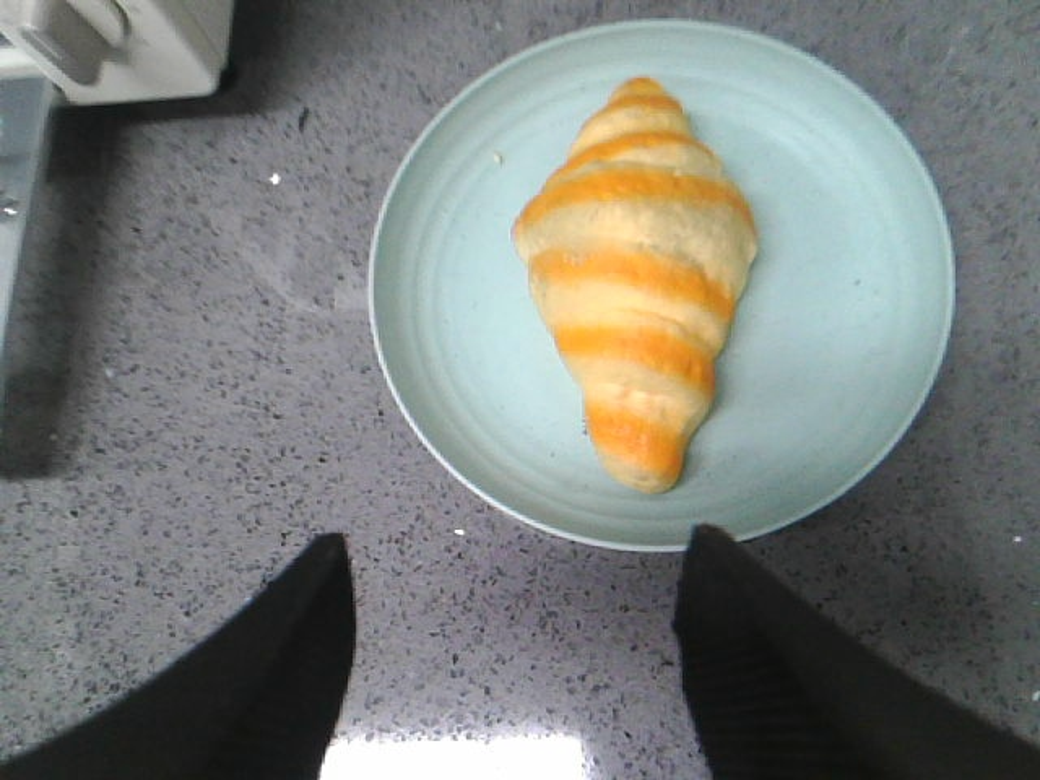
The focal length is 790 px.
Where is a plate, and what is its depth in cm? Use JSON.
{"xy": [832, 356], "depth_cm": 28.0}
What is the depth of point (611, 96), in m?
0.30
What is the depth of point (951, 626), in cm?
25.5
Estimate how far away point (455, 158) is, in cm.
31.3
